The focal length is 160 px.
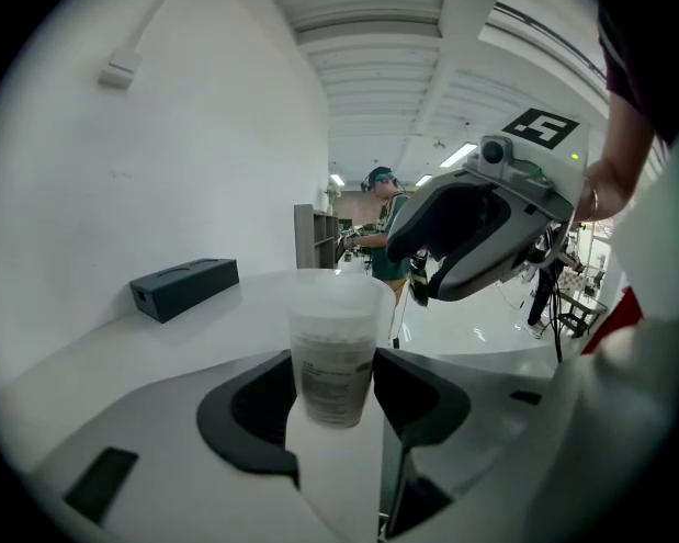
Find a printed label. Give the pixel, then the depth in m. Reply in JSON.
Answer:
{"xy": [334, 376], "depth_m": 0.073}

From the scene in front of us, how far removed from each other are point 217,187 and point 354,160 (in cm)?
380.0

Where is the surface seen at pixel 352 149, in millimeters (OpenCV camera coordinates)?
(280, -2467, 2897)

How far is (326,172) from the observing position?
1690mm

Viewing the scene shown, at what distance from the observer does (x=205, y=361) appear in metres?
0.166

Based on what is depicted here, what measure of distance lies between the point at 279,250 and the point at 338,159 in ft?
11.344

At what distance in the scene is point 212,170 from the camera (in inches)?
16.12

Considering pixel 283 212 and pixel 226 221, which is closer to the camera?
pixel 226 221

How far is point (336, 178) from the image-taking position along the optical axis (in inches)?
147.93

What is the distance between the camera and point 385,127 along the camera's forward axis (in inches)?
84.33

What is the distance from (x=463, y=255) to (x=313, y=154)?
158.6cm

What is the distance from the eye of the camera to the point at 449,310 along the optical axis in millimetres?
2353

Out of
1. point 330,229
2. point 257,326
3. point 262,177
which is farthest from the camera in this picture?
point 330,229

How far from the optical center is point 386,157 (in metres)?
3.157

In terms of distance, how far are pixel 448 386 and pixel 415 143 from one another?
3623mm

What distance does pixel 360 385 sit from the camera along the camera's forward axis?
0.248ft

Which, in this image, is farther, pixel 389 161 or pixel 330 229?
pixel 389 161

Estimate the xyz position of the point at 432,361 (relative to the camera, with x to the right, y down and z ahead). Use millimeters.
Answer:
(44, 42, 67)
